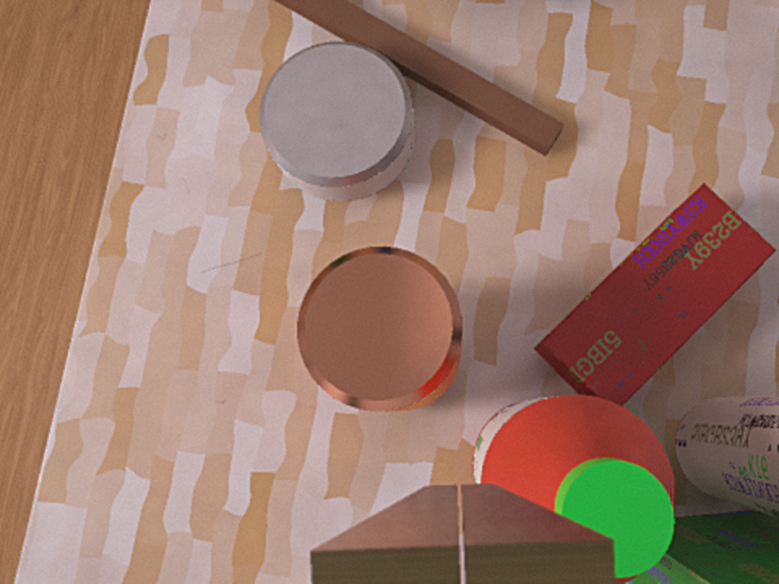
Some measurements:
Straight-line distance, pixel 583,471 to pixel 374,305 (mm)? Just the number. 116
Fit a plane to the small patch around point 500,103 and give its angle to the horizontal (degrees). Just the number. 0
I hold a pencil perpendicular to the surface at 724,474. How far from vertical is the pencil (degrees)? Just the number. 90
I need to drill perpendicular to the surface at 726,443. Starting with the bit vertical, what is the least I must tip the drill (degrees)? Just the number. 90
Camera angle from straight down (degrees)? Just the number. 11
